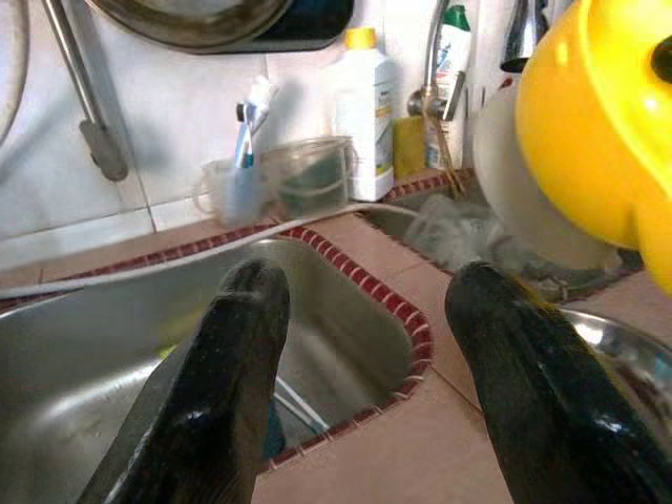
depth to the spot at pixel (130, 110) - 50.3 cm.
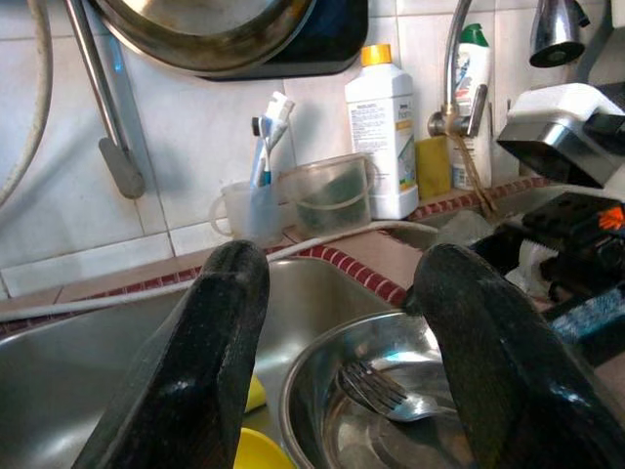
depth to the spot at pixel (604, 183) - 17.3 cm.
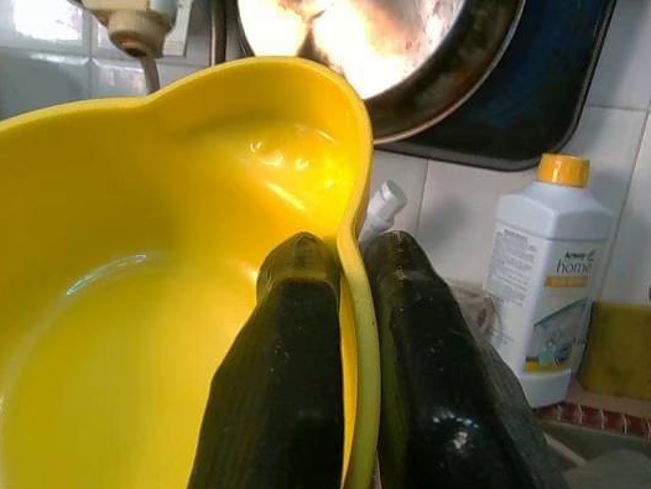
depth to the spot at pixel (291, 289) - 7.3 cm.
